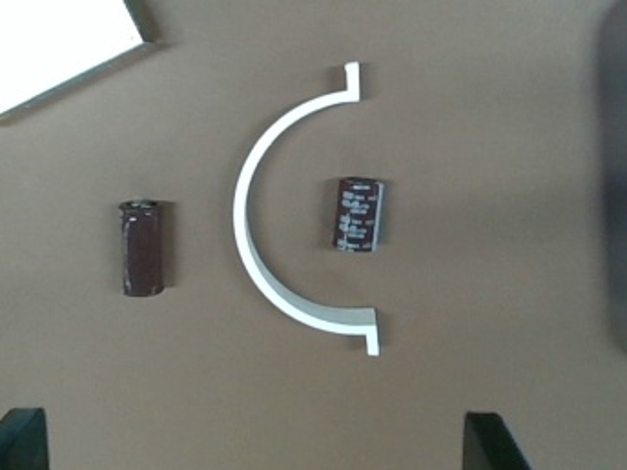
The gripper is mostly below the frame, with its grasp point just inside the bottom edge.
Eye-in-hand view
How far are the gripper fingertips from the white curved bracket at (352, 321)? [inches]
Around 12.9in.

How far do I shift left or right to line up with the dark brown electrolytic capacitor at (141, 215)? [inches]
Left by 3.8in.

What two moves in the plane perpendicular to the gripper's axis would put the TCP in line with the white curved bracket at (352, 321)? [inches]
Right by 1.8in and down by 2.4in.

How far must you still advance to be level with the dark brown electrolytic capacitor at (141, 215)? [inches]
Around 12.2in.

